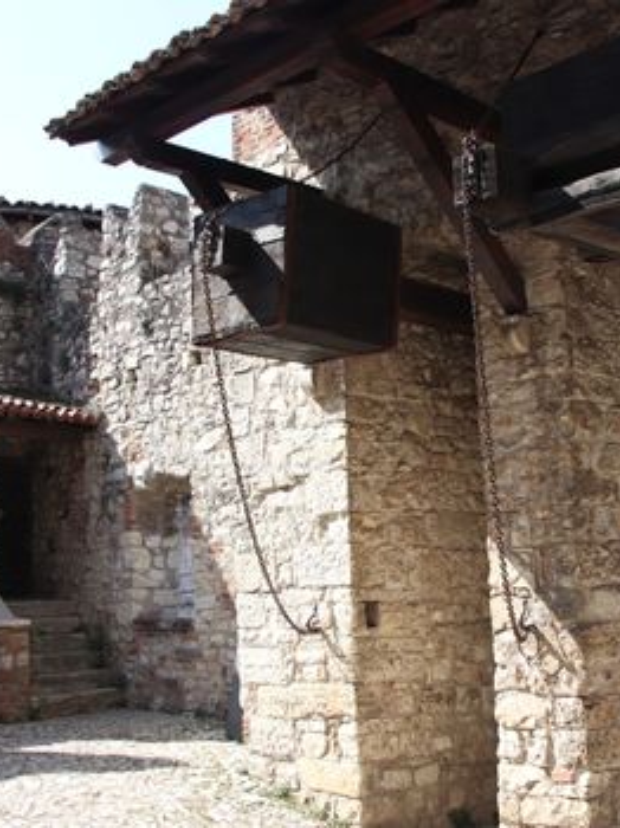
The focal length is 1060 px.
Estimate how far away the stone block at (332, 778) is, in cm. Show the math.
Edge pixels: (297, 774), (361, 779)
Real span ≈ 34.3 cm
Span in pixels = √((361 - 297)² + (779 - 774)²) = 64 px
Depth = focal length · real span / span in pixels = 1060 · 34.3 / 64 = 568.1 cm
